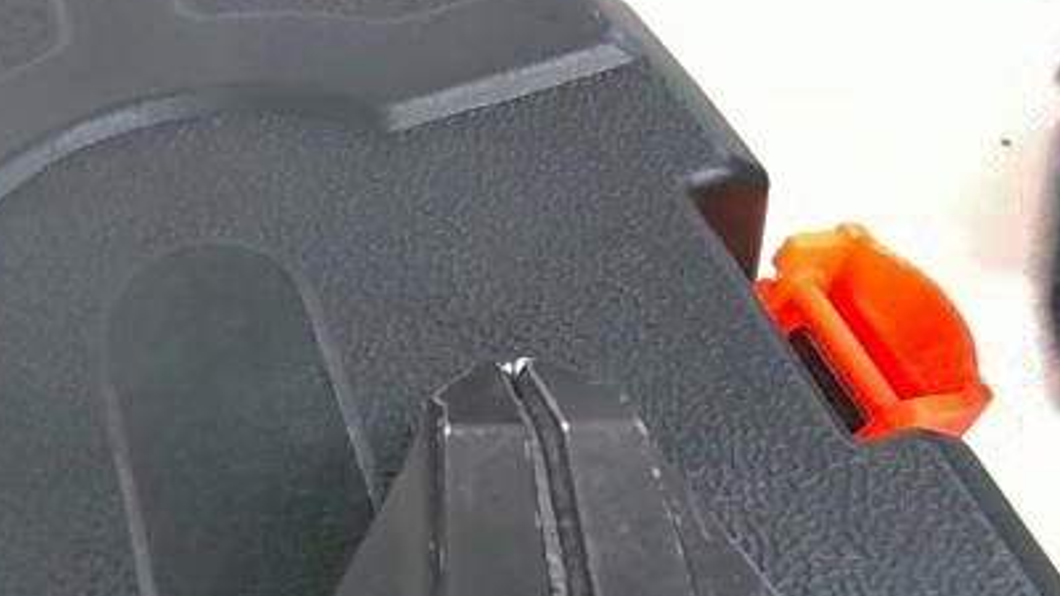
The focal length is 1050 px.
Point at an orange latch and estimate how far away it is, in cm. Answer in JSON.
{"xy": [873, 335], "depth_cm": 11.0}
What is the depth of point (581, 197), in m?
0.117
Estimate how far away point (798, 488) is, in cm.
9.5
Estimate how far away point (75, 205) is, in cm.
11.9
